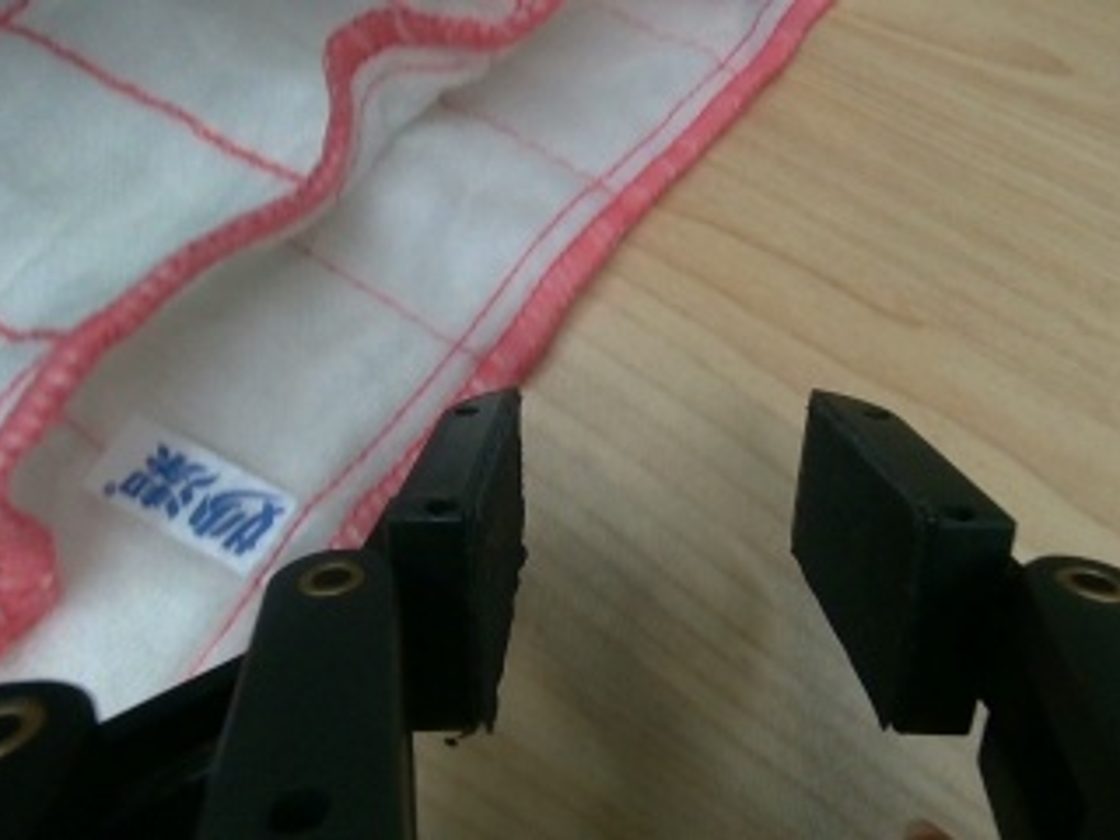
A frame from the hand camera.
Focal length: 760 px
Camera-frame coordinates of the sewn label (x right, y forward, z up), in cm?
(-6.5, 11.6, -0.9)
